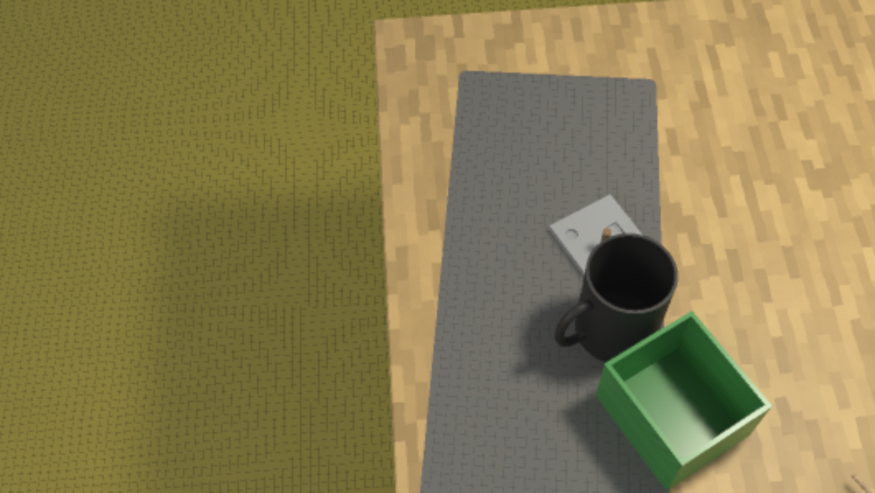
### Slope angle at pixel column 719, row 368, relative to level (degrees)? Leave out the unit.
90

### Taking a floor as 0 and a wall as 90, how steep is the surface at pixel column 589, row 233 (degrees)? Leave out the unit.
0

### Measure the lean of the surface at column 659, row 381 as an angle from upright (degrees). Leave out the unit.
90

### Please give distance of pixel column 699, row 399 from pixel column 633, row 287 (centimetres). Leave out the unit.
13

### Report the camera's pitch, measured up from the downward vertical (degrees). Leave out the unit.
31

